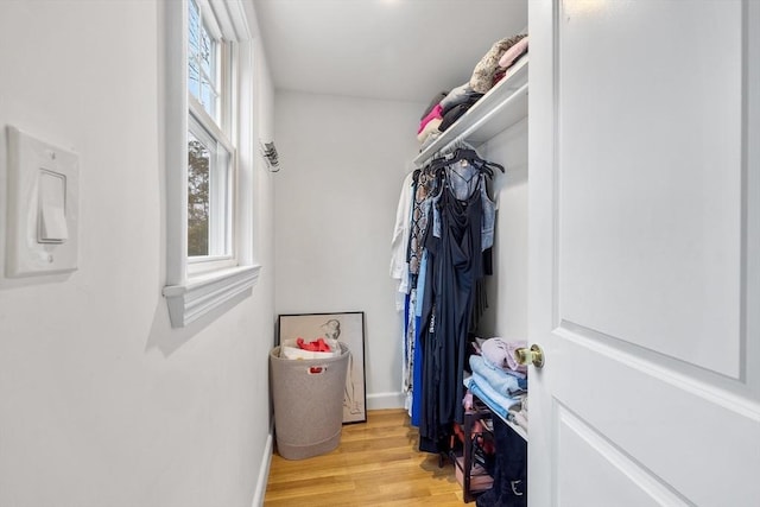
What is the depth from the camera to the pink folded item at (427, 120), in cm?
213.1
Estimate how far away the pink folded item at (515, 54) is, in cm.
132.5
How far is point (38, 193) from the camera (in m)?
0.314
